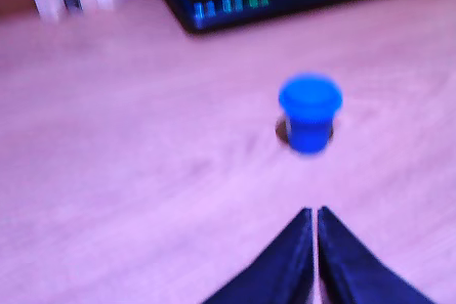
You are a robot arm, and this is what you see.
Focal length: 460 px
The single blue coffee capsule — how long is it? [m] -> 0.048 meters
Before I pick it up, is the single blue coffee capsule wider than 0.04 meters? -> nope
I want to know how far the pinkish wood table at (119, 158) is from the camera. [m] -> 0.276 meters
How far away from the viewer does the single blue coffee capsule sit? [m] -> 0.252 meters
